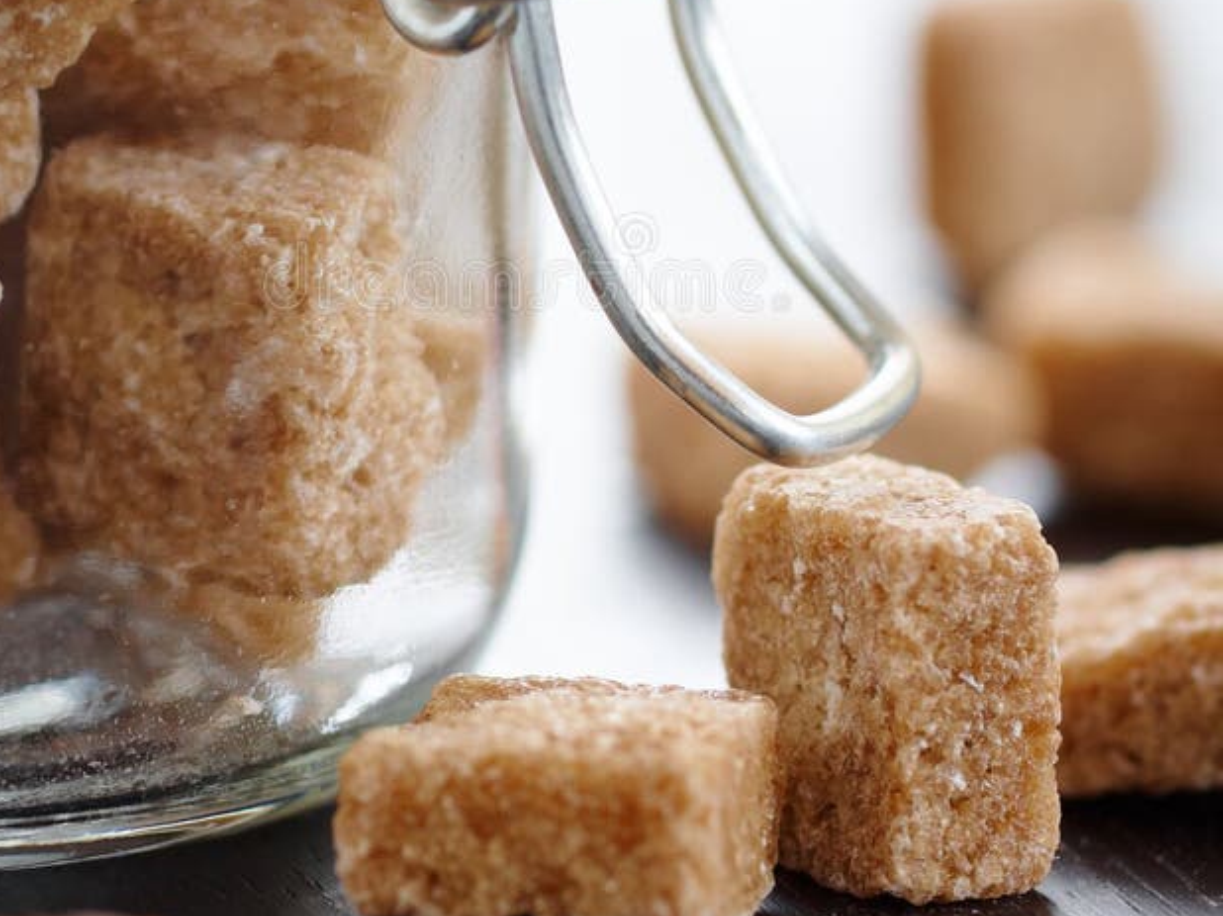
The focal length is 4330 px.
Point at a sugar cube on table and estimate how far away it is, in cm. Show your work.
Location: (897, 675)
Edge pixels: (830, 465), (972, 897)
Size in the image = √((972 - 830)² + (897 - 465)²) = 455 px
Actual size ≈ 2.0 cm
Distance = focal length · actual size / size in the image = 4330 · 2.0 / 455 = 19.0 cm
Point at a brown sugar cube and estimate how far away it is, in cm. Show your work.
Location: (226, 365)
Edge pixels: (131, 147), (321, 594)
Size in the image = √((321 - 131)² + (594 - 147)²) = 486 px
Actual size ≈ 2.1 cm
Distance = focal length · actual size / size in the image = 4330 · 2.1 / 486 = 18.7 cm
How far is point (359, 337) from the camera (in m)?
0.19
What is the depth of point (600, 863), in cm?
18.4
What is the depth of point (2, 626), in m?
0.19
